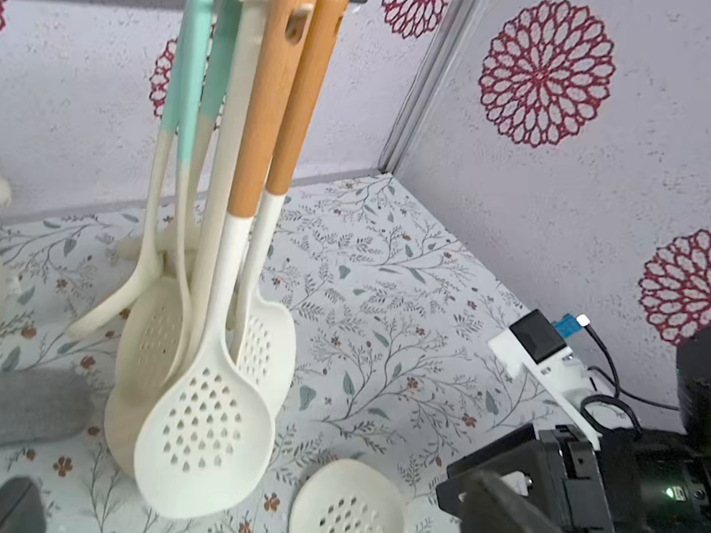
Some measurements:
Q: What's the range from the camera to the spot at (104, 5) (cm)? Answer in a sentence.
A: The depth of the spot at (104, 5) is 49.0 cm.
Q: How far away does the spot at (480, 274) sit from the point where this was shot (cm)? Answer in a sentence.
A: Along the camera's viewing axis, the spot at (480, 274) is 84.4 cm out.
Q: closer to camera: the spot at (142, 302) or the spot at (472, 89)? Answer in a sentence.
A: In the depth comparison of the spot at (142, 302) and the spot at (472, 89), the closer one is the spot at (142, 302).
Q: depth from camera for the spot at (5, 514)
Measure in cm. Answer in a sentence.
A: From the lens, the spot at (5, 514) is about 7.4 cm away.
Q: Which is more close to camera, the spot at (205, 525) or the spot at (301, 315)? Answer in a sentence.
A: Comparing how far the spot at (205, 525) and the spot at (301, 315) are from the camera, the nearer is the spot at (205, 525).
